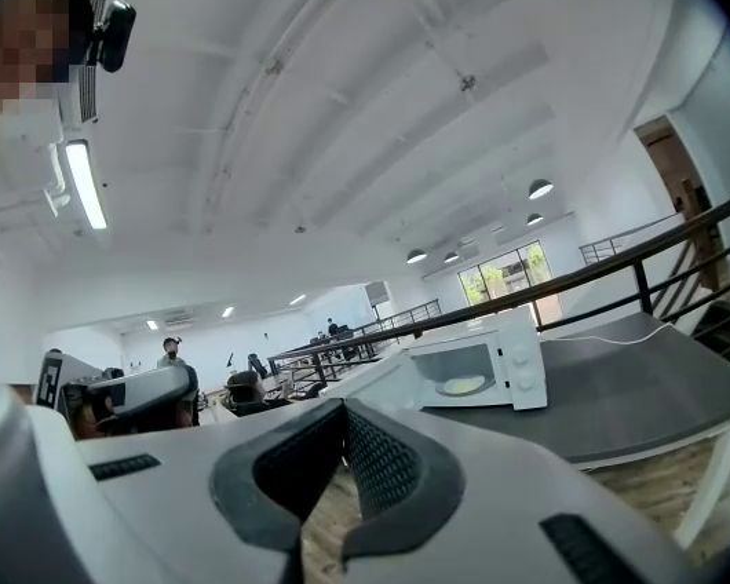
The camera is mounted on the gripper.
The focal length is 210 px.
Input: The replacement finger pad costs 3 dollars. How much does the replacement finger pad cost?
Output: The replacement finger pad costs 3 dollars.
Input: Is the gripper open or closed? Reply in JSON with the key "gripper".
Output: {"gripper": "open"}
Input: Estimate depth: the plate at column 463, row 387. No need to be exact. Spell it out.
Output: seventy centimetres
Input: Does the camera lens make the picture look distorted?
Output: Yes, the picture has a wide-angle, fisheye look that makes straight lines appear curved.
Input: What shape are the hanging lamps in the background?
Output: The hanging lamps are dome-shaped.
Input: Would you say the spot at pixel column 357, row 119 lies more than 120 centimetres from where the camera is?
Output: yes
